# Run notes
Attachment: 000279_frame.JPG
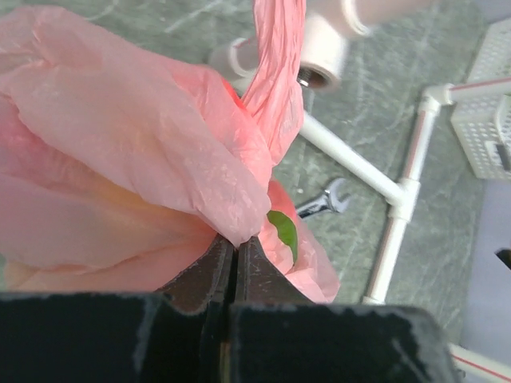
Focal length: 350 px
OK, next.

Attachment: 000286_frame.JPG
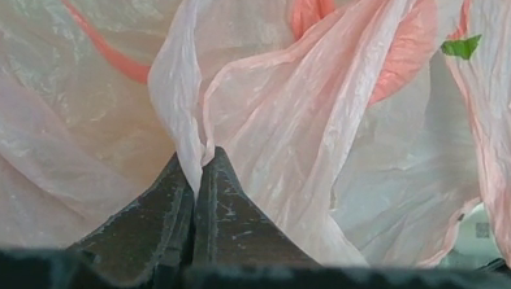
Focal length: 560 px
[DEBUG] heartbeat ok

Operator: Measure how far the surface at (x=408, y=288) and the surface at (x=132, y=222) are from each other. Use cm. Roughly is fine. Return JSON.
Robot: {"result_cm": 6}
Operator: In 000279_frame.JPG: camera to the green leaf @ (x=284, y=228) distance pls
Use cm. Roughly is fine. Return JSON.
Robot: {"result_cm": 17}
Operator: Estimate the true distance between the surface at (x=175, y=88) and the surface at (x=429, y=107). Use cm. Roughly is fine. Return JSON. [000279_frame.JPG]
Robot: {"result_cm": 53}
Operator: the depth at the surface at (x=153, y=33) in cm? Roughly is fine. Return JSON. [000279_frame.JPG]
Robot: {"result_cm": 30}
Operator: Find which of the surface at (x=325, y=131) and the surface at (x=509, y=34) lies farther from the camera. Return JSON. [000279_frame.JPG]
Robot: {"result": "surface at (x=509, y=34)"}
